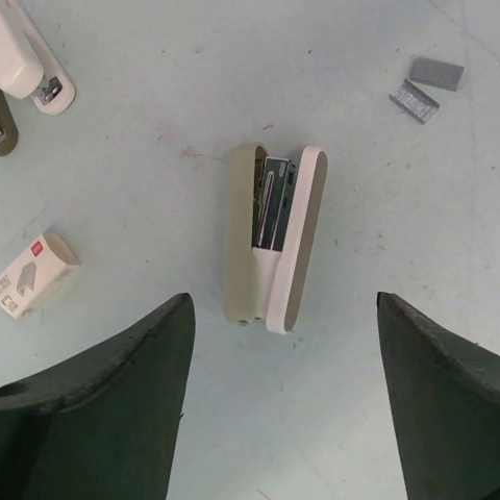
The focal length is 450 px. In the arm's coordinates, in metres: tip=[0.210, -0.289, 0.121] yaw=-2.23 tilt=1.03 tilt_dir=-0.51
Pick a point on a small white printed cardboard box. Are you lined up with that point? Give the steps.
Small white printed cardboard box: at (31, 278)
Where the gripper would land, going straight down: (335, 306)
Gap right in the picture: about -0.196 m
Gap up in the picture: about 0.020 m
Picture right, in the arm's axes = (cos(yaw), sin(yaw)) = (cos(-2.23), sin(-2.23)) = (-0.612, -0.790)
Picture up, in the arm's axes = (-sin(yaw), cos(yaw)) = (0.790, -0.612)
Move = gap right * picture right + gap up * picture up = -0.196 * (-0.612, -0.790) + 0.020 * (0.790, -0.612) = (0.136, 0.143) m
Target = tip + move = (0.210, -0.289) + (0.136, 0.143) = (0.346, -0.146) m
Length of the move = sqrt(0.136^2 + 0.143^2) = 0.197 m
Lined up (within 0.02 m)? 0.197 >= 0.02, so no
